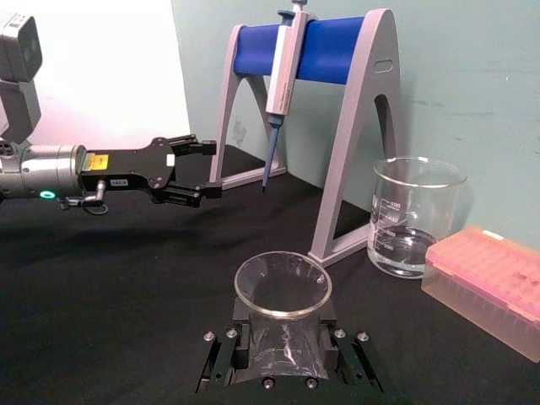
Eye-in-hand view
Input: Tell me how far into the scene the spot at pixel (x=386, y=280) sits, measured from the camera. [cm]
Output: around 37.5 centimetres
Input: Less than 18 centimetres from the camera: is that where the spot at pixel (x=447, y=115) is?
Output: nope
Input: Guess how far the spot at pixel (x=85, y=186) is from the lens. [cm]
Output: around 35.4 centimetres
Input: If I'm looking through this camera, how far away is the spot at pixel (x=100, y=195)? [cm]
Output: around 33.9 centimetres
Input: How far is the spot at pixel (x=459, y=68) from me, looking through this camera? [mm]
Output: around 354 millimetres
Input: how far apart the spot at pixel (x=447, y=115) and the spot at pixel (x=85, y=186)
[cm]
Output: around 41.0 centimetres
